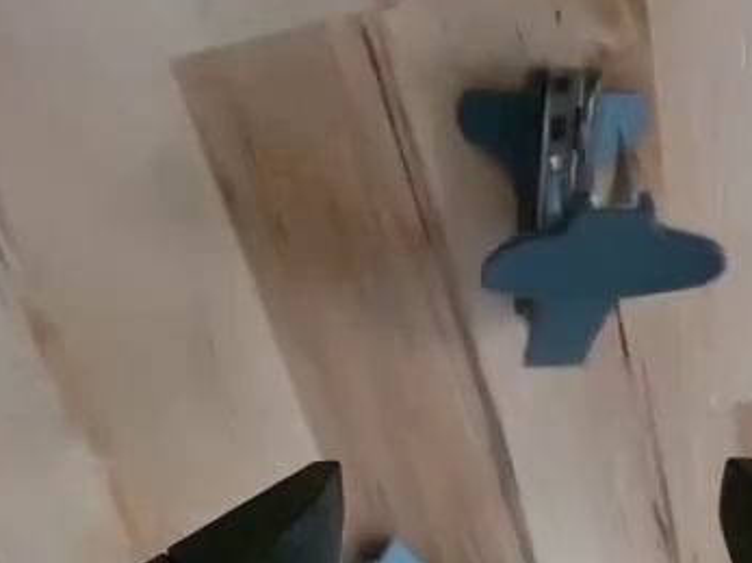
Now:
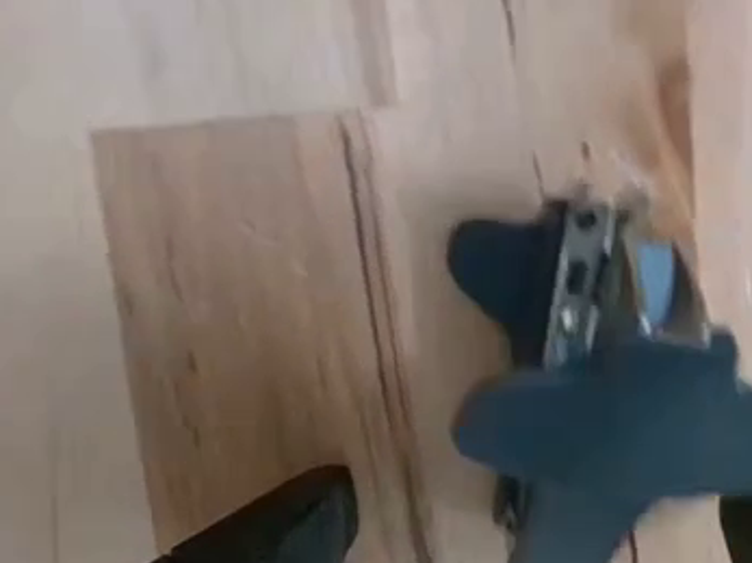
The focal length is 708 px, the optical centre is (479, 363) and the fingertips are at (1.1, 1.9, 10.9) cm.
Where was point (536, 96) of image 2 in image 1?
out of view
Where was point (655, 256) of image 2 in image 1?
[619, 102]
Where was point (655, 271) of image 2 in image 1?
[619, 115]
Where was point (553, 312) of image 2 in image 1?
[543, 159]
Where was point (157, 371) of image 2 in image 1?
[259, 239]
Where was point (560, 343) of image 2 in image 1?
[551, 181]
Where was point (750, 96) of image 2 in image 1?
out of view
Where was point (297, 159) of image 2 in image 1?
[331, 57]
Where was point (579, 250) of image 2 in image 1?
[559, 108]
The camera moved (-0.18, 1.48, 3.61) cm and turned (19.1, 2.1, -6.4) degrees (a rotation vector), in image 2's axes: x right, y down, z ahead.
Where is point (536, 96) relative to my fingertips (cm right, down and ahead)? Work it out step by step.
Same point in image 1: out of view, so can't triangulate
Depth: about 9.9 cm
Right of the camera = (x - centre x) * depth / focal length = (536 - 479) * 9.9 / 708 = 0.8 cm
Down from the camera = (y - centre y) * depth / focal length = (96 - 363) * 9.9 / 708 = -3.7 cm
From the fingertips = (right, down, depth) - fingertips = (0.8, -3.7, 9.9) - (1.1, 1.9, 10.9) = (-0.3, -5.6, -1.0) cm
Between the fingers? no
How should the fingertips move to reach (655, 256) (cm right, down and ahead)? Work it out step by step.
Same point in image 1: (619, 102)
Lens distortion: small
Corrected for the turn = (619, 102) rotated by (-19.1, -2.1, 6.4) degrees = (598, 364)
Parallax in y = 364 - 256 = 108 px
Pixels from centre = 364 - 363 = 1 px
Depth = (focal length * move down - pixels from centre * move ahead) / parallax = (708 * 1.48 - 1 * 3.61) / 108 = (1047.84 - 3.61) / 108 = 1044.23 / 108 = 9.7 cm
Right of the camera = (x - centre x) * depth / focal length = (655 - 479) * 9.7 / 708 = 2.4 cm
Down from the camera = (y - centre y) * depth / focal length = (256 - 363) * 9.7 / 708 = -1.5 cm
From the fingertips = (right, down, depth) - fingertips = (2.4, -1.5, 9.7) - (1.1, 1.9, 10.9) = (1.3, -3.4, -1.2) cm
Between the fingers? no
